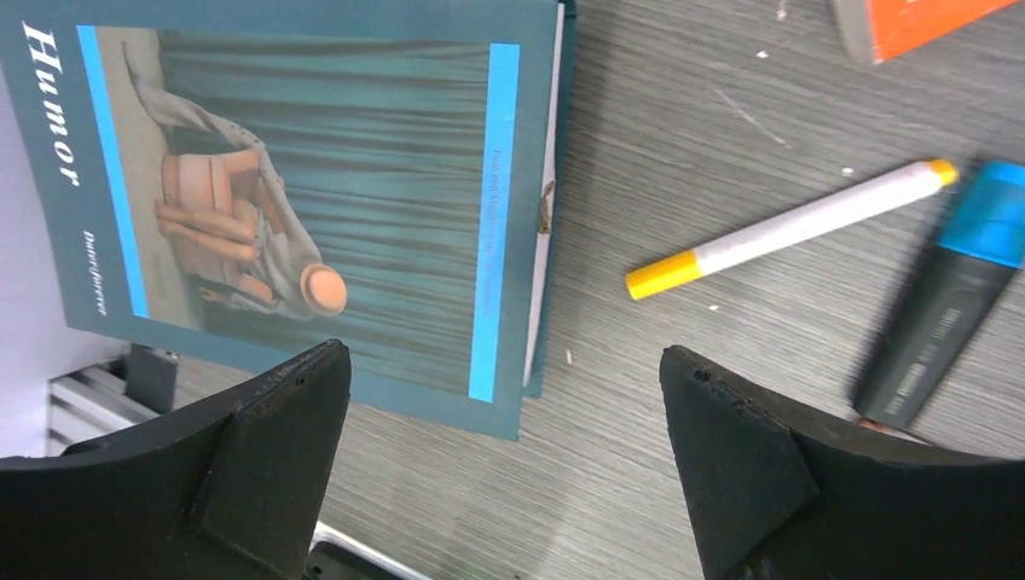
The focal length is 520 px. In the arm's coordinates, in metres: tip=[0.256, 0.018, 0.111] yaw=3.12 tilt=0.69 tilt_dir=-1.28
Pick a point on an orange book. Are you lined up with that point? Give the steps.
Orange book: at (887, 27)
Where the gripper would land if it went straight down: (547, 299)
Gap right in the image ≈ 0.108 m
Gap up in the image ≈ 0.096 m
Image right, in the arm's axes = (cos(yaw), sin(yaw)) = (cos(3.12), sin(3.12)) = (-1.000, 0.022)
Image up, in the arm's axes = (-sin(yaw), cos(yaw)) = (-0.022, -1.000)
Move = gap right * image right + gap up * image up = 0.108 * (-1.000, 0.022) + 0.096 * (-0.022, -1.000) = (-0.110, -0.094) m
New position = tip + move = (0.256, 0.018) + (-0.110, -0.094) = (0.146, -0.076) m
Distance to move = sqrt((-0.110)^2 + (-0.094)^2) = 0.145 m
Lined up (within 0.02 m)? 0.145 >= 0.02, so no
